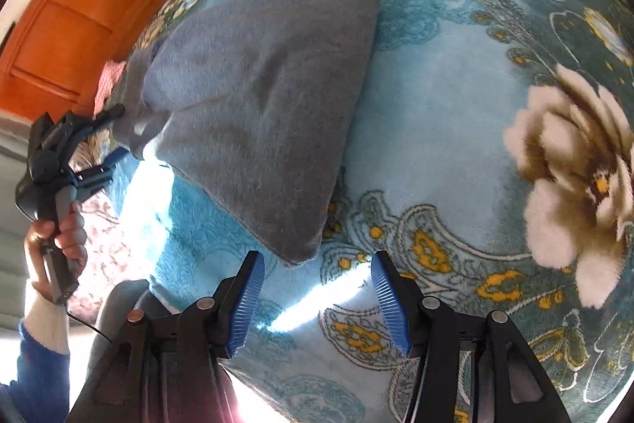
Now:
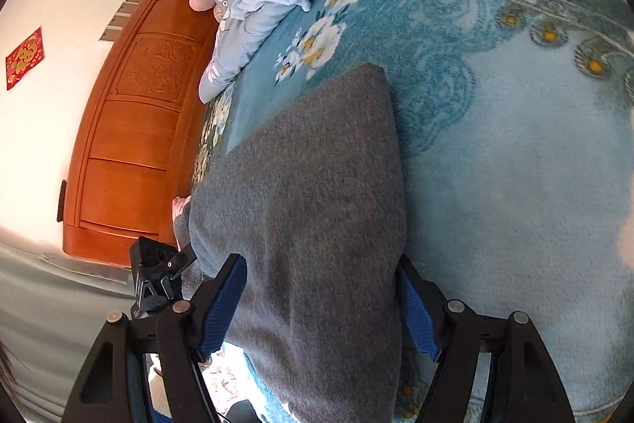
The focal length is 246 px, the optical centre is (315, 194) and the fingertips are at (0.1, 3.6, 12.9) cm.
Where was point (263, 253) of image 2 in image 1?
[256, 61]
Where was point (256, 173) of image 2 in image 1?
[262, 15]
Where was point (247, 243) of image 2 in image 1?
[237, 57]
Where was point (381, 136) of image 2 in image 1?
[368, 26]
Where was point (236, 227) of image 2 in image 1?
[227, 47]
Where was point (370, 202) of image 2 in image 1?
[350, 52]
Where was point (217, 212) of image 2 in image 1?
[207, 36]
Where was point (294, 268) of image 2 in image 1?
[283, 71]
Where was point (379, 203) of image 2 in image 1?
[355, 55]
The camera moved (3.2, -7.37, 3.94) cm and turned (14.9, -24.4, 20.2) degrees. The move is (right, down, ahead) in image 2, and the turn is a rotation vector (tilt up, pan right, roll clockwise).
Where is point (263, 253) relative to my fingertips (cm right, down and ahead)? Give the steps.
Match in image 1: (256, 61)
Lens distortion: too large to triangulate
Depth by eye ≈ 13.6 cm
Right of the camera ≈ -3.0 cm
Down from the camera ≈ 3.4 cm
Offset = (right, down, depth) - fingertips = (-3.0, 3.4, 13.6) - (0.1, 3.6, 12.9) = (-3.1, -0.2, 0.7) cm
Would closing now pinch that exact spot? maybe
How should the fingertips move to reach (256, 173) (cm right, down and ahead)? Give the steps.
Match in image 1: (262, 15)
Lens distortion: too large to triangulate
Depth by eye ≈ 15.5 cm
Right of the camera = (x - centre x) × depth / focal length = (256 - 315) × 15.5 / 246 = -3.7 cm
Down from the camera = (y - centre y) × depth / focal length = (173 - 194) × 15.5 / 246 = -1.3 cm
Offset = (right, down, depth) - fingertips = (-3.7, -1.3, 15.5) - (0.1, 3.6, 12.9) = (-3.8, -4.9, 2.6) cm
Would closing now pinch that exact spot? no
